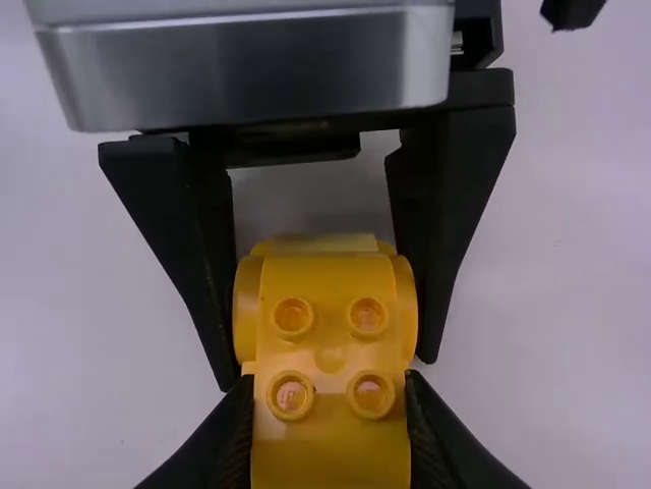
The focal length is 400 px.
Prompt: what's the real distance the taxi seen at (330, 351) to the spot at (177, 180)
In millimeters, please. A rough figure will do.
Response: Around 51 mm, point to point.

Prompt: What is the true 3D distance from the spot at (623, 34) to the spot at (431, 359) in millimeters? A rough figure will do.
Response: Roughly 222 mm in a straight line.

Prompt: camera to the taxi seen at (330, 351) distance pls
In millimeters, please. A rough figure will do.
Response: 87 mm, roughly.

Prompt: Quick one: depth of the spot at (623, 34) in millimeters? A rough figure will do.
Response: Around 219 mm.

